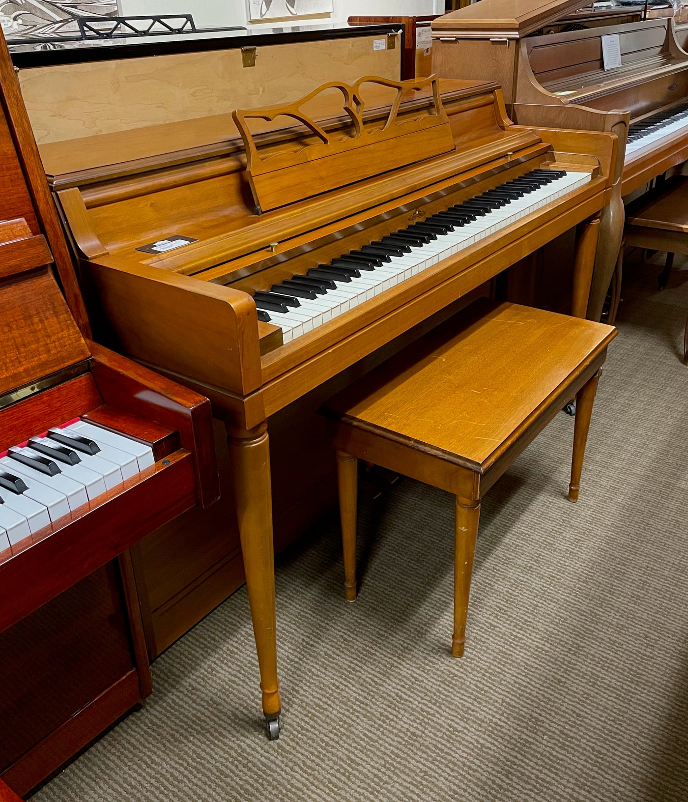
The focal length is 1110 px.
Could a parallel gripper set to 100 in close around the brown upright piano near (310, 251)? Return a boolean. True
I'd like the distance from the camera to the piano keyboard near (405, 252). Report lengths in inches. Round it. 96 in.
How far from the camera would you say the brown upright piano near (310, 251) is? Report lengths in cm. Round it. 232 cm.
